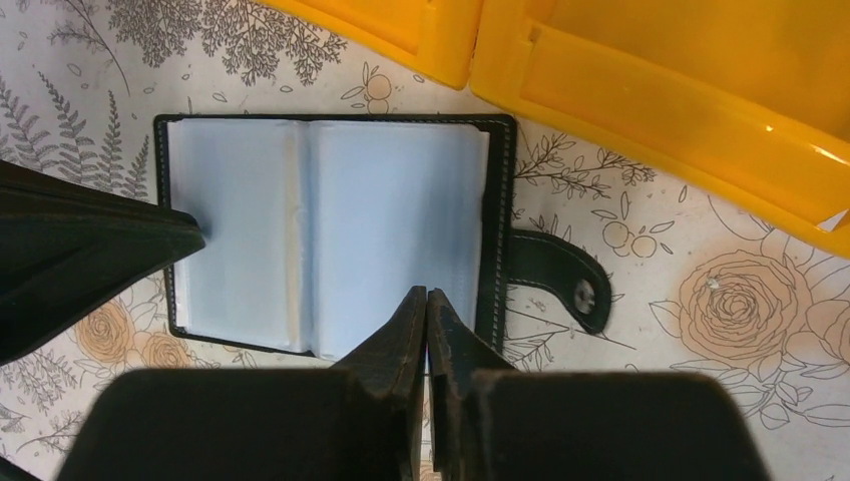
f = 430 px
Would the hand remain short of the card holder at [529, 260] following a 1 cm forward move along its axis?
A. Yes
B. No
A. Yes
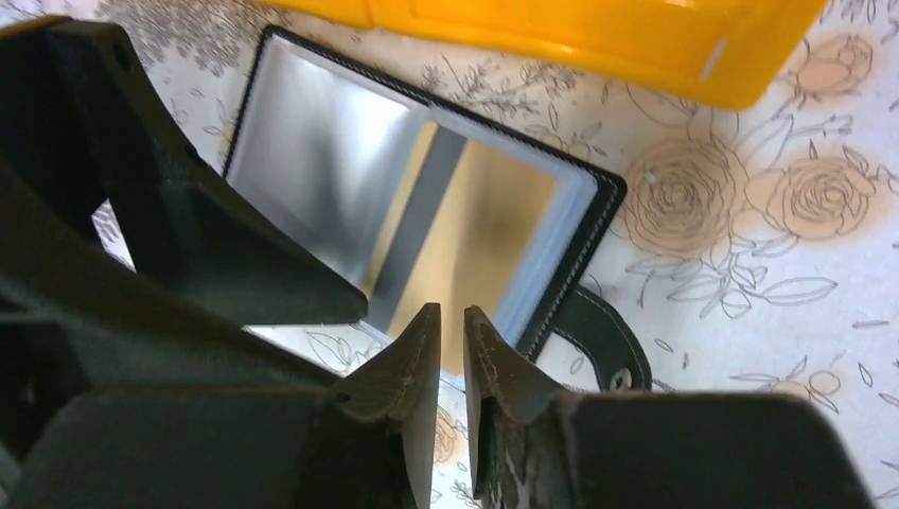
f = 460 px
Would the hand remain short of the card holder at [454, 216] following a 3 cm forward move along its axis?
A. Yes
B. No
A. Yes
